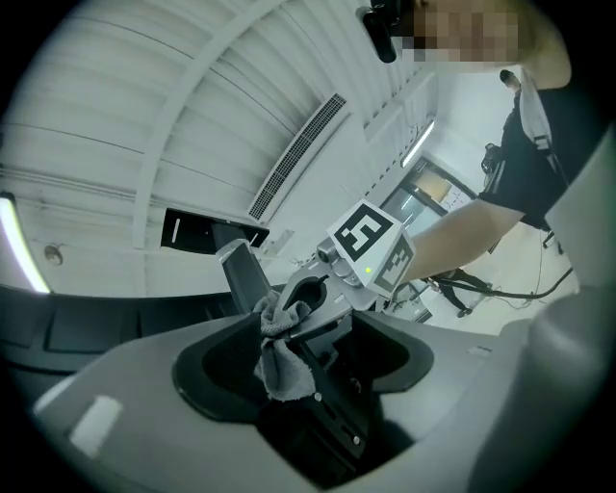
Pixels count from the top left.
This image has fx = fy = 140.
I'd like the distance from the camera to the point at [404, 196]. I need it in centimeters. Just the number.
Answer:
314
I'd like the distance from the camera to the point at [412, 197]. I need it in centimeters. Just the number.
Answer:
301
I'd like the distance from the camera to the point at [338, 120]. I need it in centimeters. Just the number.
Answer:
106
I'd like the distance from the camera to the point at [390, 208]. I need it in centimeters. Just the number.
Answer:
334
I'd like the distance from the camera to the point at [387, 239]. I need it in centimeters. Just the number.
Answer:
12
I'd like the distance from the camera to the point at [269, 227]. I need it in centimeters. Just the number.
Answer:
158
